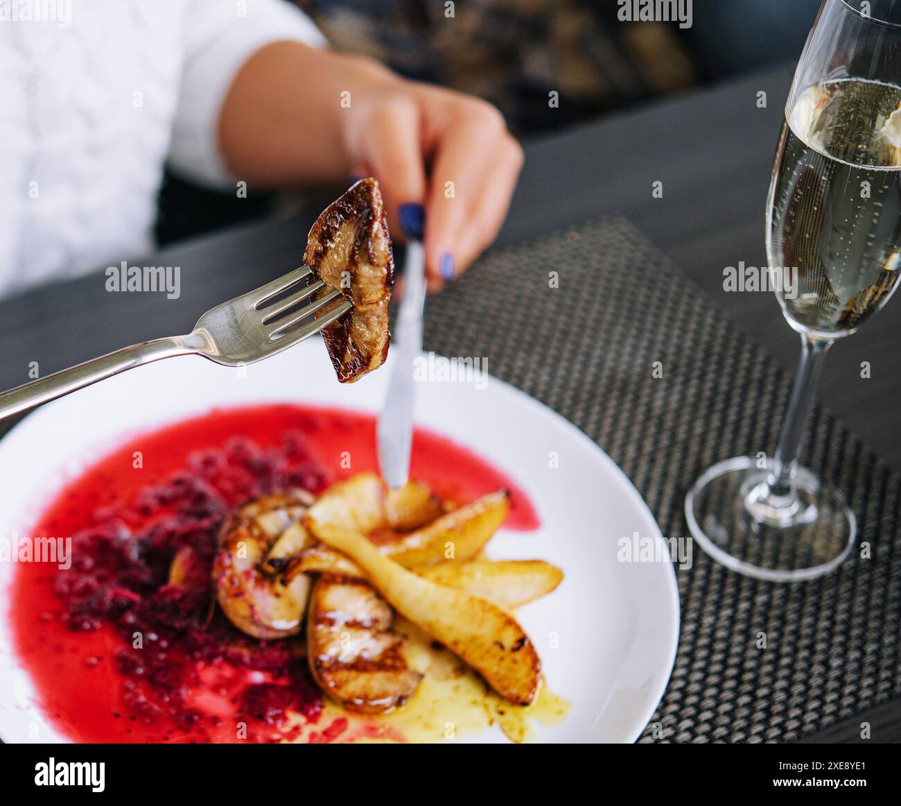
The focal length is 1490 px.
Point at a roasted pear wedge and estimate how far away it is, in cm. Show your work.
Position in the image: (450, 575)
Edges: (293, 562), (558, 583)
Span in the image = sqrt((558 - 293)^2 + (583 - 562)^2) = 266 px
Real span ≈ 8.2 cm
Distance = focal length * real span / span in the image = 1490 * 8.2 / 266 = 45.9 cm
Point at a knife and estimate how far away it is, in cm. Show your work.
Position in the image: (404, 372)
Edges: (391, 487), (418, 241)
Span in the image = sqrt((418 - 391)^2 + (487 - 241)^2) = 247 px
Real span ≈ 8.4 cm
Distance = focal length * real span / span in the image = 1490 * 8.4 / 247 = 50.7 cm
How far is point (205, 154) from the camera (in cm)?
71.4
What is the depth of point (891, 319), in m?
0.577
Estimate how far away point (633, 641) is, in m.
0.449
